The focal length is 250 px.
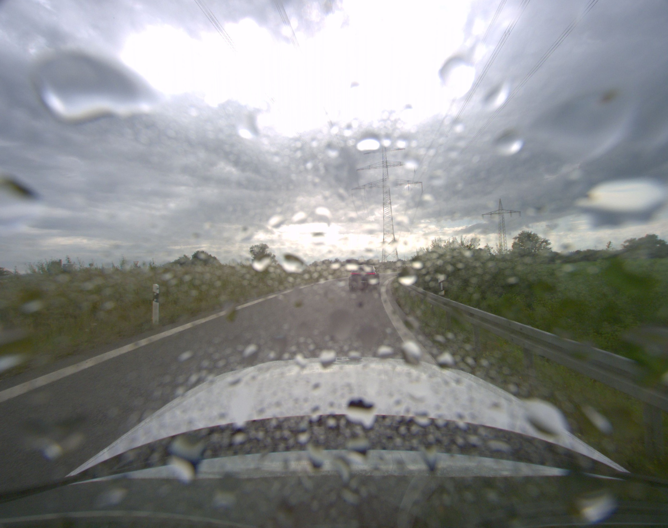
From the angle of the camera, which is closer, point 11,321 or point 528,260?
point 11,321

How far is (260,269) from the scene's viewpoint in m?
25.4

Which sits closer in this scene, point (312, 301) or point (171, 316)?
point (171, 316)

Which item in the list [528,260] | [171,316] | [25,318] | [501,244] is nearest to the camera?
[171,316]

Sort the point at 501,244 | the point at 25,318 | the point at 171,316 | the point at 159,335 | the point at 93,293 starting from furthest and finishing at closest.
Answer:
the point at 501,244
the point at 93,293
the point at 25,318
the point at 171,316
the point at 159,335

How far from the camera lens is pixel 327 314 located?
7.72m

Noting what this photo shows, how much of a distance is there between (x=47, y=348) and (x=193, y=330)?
265cm

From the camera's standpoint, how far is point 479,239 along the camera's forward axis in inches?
634

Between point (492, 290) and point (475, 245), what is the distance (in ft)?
16.2

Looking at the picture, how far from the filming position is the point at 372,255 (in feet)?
47.4

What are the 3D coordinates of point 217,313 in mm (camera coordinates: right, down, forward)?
(-3741, 1541, 7695)

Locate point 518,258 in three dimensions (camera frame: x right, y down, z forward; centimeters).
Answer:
(895, -21, 1241)

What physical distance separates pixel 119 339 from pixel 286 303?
521cm

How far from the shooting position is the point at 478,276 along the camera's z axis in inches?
514

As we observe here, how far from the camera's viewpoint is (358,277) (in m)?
14.5

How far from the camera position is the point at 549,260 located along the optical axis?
12.3 meters

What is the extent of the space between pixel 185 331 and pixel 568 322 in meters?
10.8

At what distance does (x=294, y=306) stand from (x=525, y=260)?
1095 centimetres

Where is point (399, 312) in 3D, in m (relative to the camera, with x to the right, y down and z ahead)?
(1.95, 1.58, 7.96)

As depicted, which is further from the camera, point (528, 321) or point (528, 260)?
point (528, 260)

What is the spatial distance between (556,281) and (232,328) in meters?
13.9

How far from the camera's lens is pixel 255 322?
656 cm

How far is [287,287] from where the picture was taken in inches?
671
